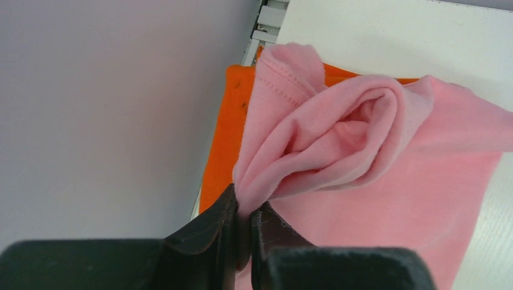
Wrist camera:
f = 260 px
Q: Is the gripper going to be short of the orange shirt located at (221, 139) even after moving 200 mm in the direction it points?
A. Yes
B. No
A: B.
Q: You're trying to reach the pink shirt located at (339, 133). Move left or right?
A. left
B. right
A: B.
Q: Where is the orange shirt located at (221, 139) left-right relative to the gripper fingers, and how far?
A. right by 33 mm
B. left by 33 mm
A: B.
